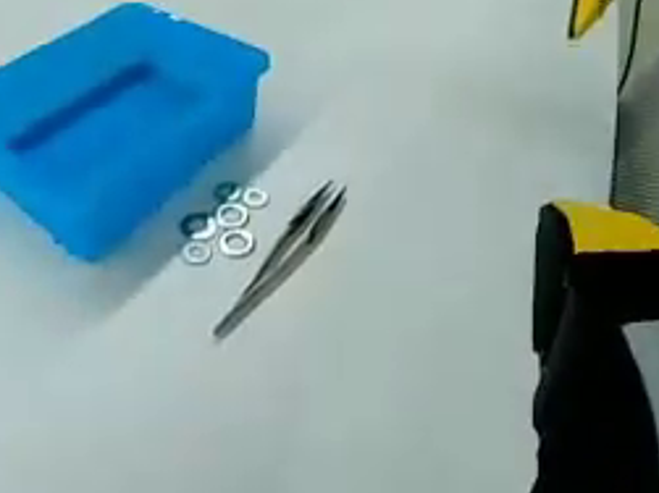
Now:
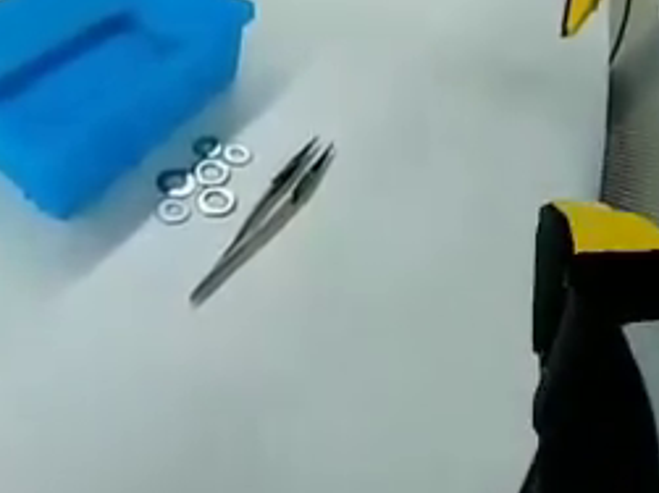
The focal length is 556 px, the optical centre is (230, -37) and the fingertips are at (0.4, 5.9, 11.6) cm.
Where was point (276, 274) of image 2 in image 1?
[293, 310]
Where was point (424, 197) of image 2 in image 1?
[433, 232]
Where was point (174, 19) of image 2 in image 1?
[192, 69]
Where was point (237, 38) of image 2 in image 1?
[253, 87]
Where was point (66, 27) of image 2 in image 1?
[90, 78]
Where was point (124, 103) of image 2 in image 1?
[146, 150]
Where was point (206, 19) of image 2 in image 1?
[223, 69]
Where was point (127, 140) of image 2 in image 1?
[150, 185]
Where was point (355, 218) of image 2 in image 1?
[369, 256]
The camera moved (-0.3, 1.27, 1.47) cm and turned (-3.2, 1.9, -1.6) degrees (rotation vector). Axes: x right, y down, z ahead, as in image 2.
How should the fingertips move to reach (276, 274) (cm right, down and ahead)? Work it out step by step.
Match in image 1: (293, 310)
Lens distortion: too large to triangulate
Depth by eye ≈ 21.9 cm
Right of the camera ≈ 2.0 cm
Down from the camera ≈ 13.9 cm
From the fingertips = (right, down, depth) − fingertips = (2.0, 13.9, 21.9) − (0.4, 5.9, 11.6) = (1.6, 8.0, 10.3) cm
Between the fingers? no
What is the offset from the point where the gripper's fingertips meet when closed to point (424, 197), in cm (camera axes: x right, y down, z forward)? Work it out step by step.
Match in image 1: (433, 232)
Lens distortion: too large to triangulate
Depth by eye ≈ 26.2 cm
Right of the camera ≈ 10.2 cm
Down from the camera ≈ 12.4 cm
From the fingertips = (right, down, depth) − fingertips = (10.2, 12.4, 26.2) − (0.4, 5.9, 11.6) = (9.8, 6.5, 14.6) cm
Between the fingers? no
